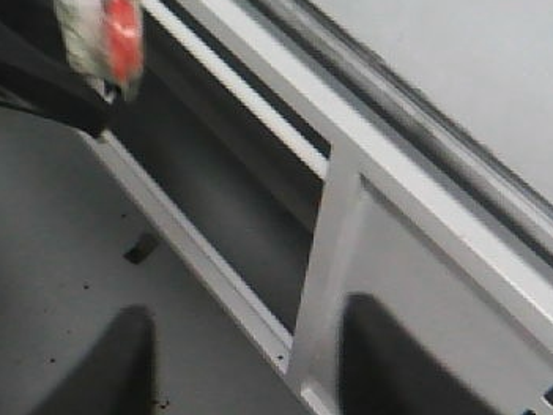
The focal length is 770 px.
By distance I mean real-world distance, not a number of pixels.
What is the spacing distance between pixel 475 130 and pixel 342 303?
0.784 ft

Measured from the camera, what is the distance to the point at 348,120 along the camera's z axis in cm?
36.6

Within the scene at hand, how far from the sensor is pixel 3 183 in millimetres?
1251

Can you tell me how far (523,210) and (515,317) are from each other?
2.62 inches

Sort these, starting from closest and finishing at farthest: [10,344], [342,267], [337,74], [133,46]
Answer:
[133,46], [337,74], [342,267], [10,344]

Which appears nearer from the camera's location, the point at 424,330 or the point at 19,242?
the point at 424,330

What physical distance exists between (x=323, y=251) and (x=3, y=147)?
37.93 inches

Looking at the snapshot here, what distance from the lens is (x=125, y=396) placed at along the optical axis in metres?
0.102

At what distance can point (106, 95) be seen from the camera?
0.879 ft

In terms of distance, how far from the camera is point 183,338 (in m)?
1.114

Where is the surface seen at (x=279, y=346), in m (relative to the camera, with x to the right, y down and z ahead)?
(0.002, 0.118, 0.672)

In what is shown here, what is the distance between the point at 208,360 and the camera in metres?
1.084

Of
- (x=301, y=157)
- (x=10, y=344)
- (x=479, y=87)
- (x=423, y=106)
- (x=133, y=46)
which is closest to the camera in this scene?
(x=133, y=46)

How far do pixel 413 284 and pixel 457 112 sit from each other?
144 mm

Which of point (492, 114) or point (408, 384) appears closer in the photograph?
point (408, 384)

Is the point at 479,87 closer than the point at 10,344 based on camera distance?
Yes

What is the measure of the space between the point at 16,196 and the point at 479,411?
123.9cm

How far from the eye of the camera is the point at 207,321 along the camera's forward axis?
1.132 metres

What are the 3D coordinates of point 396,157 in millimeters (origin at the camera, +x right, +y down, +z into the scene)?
(55, -23, 355)

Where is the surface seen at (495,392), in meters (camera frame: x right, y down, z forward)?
(0.113, 0.095, 0.415)

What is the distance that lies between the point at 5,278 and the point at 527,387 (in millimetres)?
944

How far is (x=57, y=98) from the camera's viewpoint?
261 mm

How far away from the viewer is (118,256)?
3.922 ft
